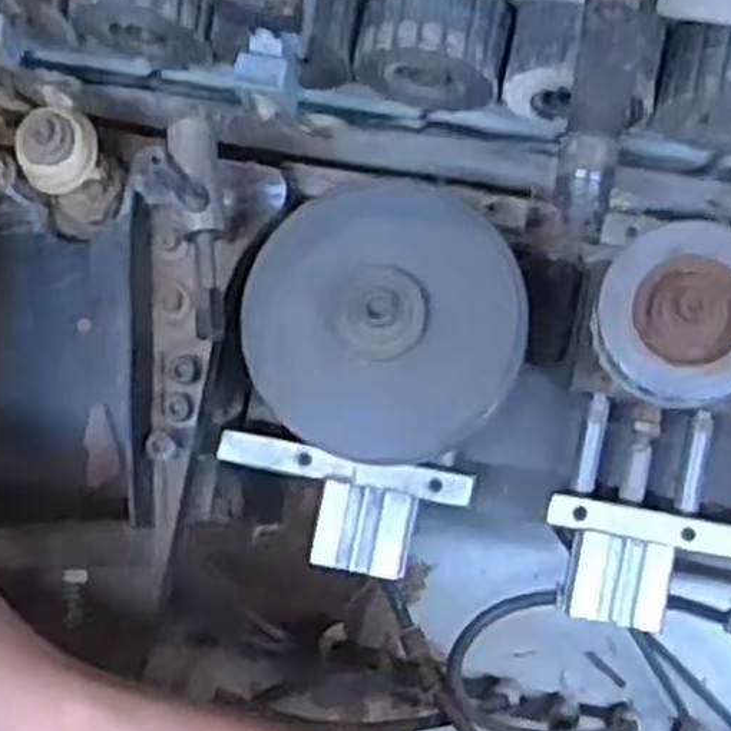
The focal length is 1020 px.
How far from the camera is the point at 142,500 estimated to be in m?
0.45

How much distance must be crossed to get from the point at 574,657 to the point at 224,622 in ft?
0.75

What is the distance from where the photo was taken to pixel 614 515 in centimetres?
47.0

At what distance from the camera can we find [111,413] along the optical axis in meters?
0.48

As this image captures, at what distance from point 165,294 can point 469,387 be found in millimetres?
153

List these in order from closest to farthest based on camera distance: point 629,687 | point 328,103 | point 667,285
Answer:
point 667,285, point 328,103, point 629,687

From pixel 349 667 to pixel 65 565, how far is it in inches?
10.39

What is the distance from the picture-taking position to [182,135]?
17.54 inches

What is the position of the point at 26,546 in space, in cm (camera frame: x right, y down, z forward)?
(-14.4, 7.7, 43.3)

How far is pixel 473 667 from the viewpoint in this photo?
25.20 inches

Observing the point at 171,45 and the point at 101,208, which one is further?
the point at 101,208

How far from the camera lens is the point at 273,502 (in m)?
0.66

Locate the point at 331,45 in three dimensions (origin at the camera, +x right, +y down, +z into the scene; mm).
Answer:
(-13, -127, 420)

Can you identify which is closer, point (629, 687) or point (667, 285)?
point (667, 285)

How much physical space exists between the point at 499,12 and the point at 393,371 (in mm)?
149

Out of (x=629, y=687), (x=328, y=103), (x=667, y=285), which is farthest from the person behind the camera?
(x=629, y=687)

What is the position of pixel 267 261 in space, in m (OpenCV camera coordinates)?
(-0.042, -0.044, 0.445)

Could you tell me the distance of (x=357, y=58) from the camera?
426 millimetres

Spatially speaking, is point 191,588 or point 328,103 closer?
point 328,103

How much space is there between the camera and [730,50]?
0.39 m

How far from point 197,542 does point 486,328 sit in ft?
1.00

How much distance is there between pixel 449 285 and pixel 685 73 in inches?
4.78

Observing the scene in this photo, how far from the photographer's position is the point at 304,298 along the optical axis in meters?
0.44
